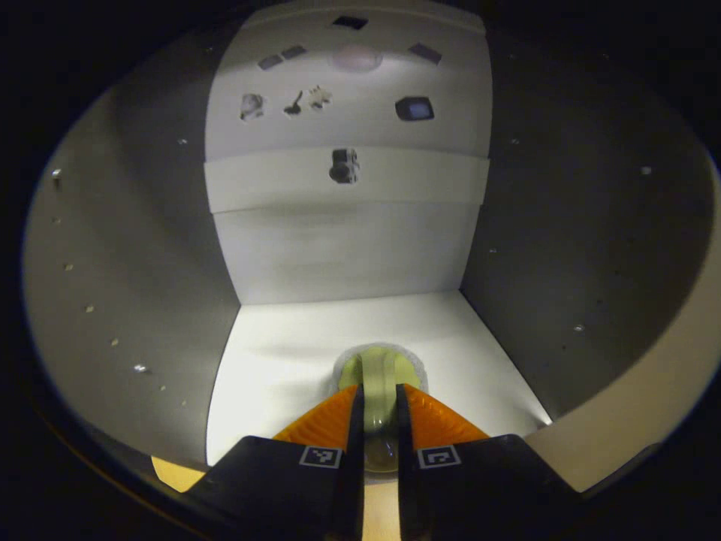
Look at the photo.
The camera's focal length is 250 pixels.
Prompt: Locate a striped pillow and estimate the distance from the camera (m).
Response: I can't spot any striped pillow.

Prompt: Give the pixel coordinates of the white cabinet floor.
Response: column 276, row 353

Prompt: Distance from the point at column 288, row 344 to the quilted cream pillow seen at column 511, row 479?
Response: The camera can't see the quilted cream pillow from here.

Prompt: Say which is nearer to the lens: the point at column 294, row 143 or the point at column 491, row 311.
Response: The point at column 294, row 143.

